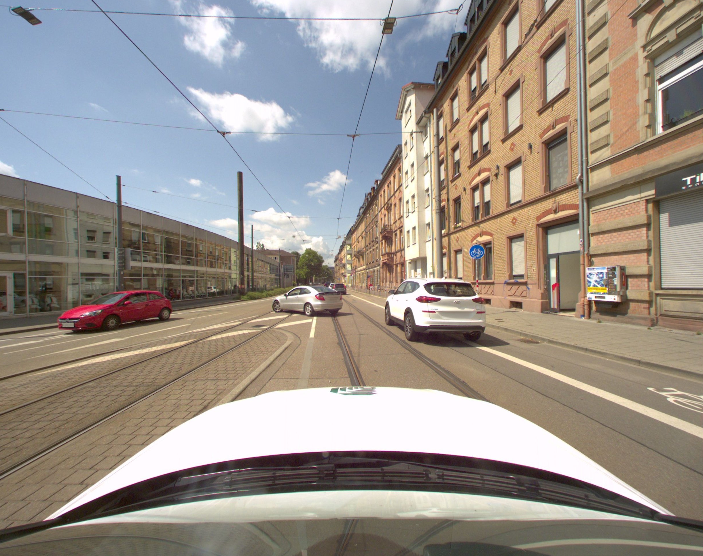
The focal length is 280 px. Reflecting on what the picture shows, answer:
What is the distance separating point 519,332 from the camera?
321 inches

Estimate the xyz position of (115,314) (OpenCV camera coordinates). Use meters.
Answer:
(-9.13, 1.41, 10.74)

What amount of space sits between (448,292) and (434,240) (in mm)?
15235

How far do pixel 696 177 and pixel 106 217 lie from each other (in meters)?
26.9

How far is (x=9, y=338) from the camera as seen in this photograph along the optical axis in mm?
9761

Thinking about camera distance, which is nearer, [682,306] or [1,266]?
[682,306]

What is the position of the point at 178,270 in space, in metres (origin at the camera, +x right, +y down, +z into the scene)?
(-15.87, -0.67, 25.48)

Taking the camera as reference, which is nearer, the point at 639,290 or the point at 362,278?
the point at 639,290

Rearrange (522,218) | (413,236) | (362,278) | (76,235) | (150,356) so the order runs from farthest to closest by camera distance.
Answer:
(362,278), (413,236), (76,235), (522,218), (150,356)

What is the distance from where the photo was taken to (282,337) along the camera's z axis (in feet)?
26.0

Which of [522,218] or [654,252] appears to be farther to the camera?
[522,218]

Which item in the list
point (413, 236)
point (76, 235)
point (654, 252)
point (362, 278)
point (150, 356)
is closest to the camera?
point (150, 356)

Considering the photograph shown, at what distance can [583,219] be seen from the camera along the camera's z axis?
925 centimetres

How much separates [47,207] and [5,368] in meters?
16.0

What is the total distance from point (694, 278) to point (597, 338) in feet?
9.22

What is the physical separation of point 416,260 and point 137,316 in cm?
2114

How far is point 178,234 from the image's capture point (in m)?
24.6

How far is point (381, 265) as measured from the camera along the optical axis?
1617 inches

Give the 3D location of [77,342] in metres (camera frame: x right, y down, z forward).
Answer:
(-8.13, 1.90, 8.19)

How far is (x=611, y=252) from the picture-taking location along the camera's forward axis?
8.47m

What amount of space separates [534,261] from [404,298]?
7127mm

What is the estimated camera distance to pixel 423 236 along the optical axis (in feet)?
76.2

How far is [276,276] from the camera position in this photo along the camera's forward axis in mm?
71167
